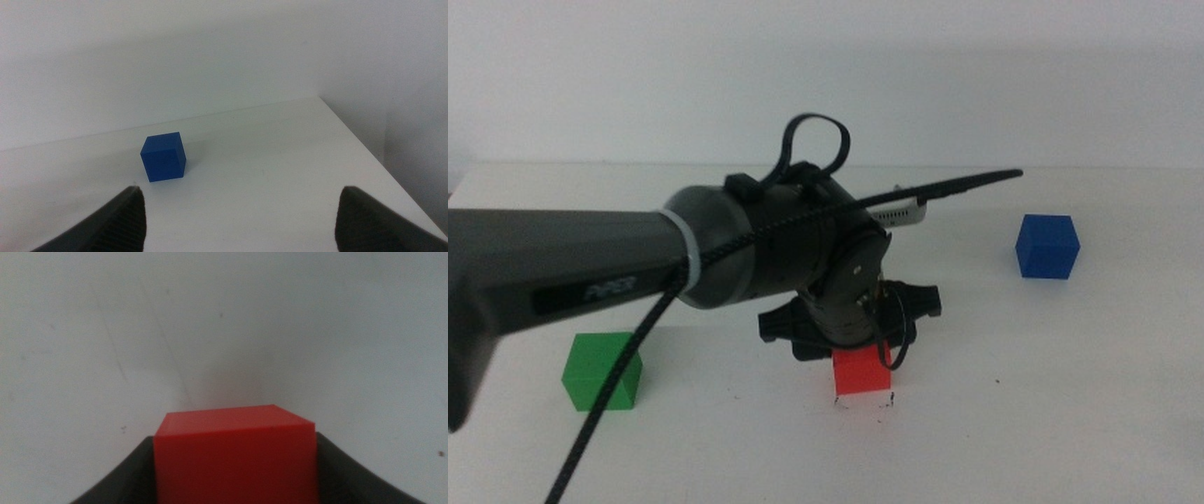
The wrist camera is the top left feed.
How far should I advance the hand so its fingertips are level with the blue cube seen at (163, 157)? Roughly is fine.
Answer:
30 centimeters
How far sideways must you move the gripper to be aligned with the blue cube seen at (163, 157)? Roughly is fine.
Answer:
left: 9 centimeters
